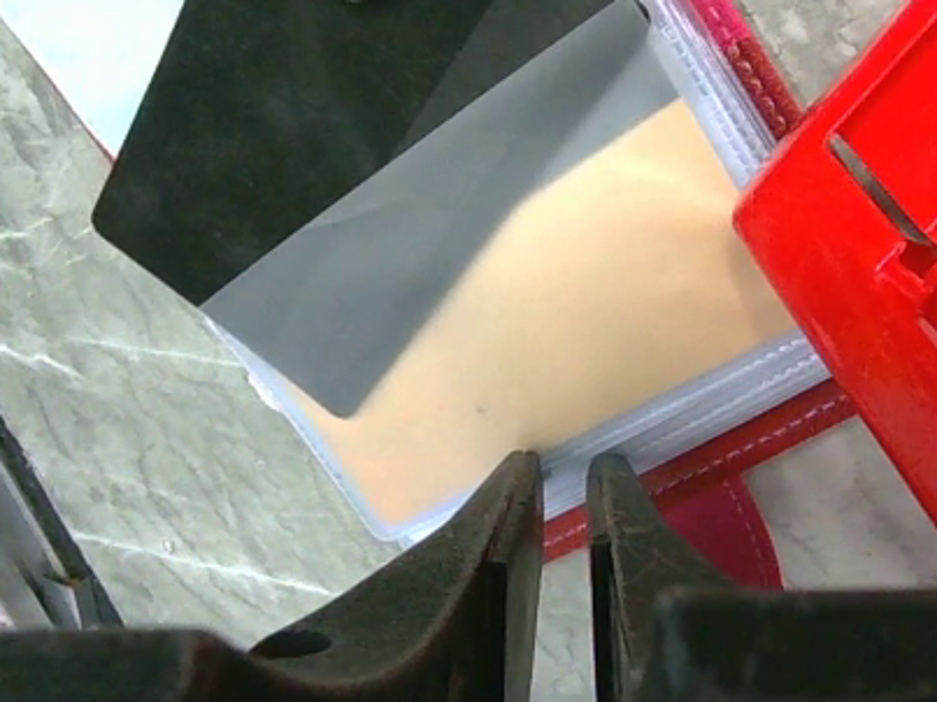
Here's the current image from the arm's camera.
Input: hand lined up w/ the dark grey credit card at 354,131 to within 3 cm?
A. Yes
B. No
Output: B. No
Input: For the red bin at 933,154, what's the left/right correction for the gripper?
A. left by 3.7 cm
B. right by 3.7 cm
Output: B. right by 3.7 cm
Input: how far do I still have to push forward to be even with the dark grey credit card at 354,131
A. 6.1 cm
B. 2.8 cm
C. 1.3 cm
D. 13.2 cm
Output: B. 2.8 cm
